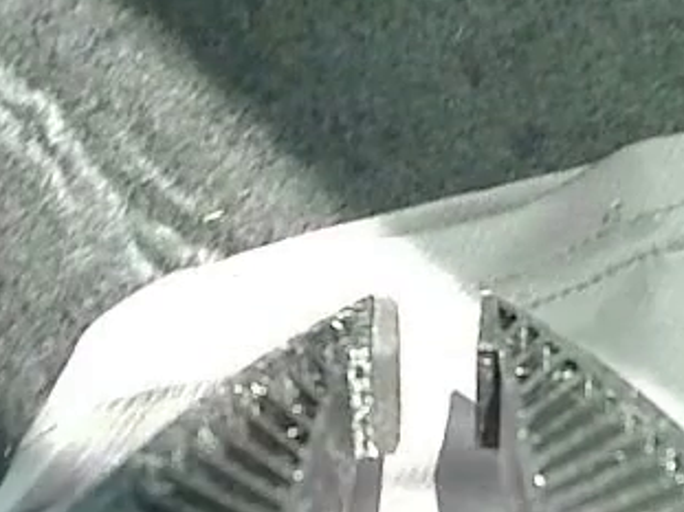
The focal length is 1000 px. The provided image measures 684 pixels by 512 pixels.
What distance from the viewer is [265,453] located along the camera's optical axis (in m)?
0.11

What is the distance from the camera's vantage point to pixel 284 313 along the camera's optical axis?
0.15 meters

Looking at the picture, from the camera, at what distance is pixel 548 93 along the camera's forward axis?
0.550 feet

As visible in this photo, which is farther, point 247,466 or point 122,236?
point 122,236

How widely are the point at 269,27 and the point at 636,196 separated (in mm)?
70

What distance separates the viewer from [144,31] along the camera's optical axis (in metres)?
0.18

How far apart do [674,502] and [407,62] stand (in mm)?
98

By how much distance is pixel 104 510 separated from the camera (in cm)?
9.6

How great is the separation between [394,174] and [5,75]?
0.07 m

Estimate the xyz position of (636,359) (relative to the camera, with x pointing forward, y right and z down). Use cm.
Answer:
(14.5, 4.3, 1.5)

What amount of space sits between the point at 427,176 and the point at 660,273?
0.142 ft

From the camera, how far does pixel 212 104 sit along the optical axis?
17.6 cm

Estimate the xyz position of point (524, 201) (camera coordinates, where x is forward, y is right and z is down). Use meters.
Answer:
(0.157, 0.029, -0.009)

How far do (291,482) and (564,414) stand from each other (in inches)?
1.18

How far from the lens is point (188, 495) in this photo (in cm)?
9.9

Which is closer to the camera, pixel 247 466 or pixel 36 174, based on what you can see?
pixel 247 466

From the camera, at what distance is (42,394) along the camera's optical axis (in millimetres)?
176

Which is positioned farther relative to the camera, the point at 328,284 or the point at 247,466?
the point at 328,284

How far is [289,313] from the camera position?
0.15 meters

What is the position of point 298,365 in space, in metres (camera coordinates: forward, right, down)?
(0.121, -0.005, 0.013)

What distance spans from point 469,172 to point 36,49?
8.0 centimetres
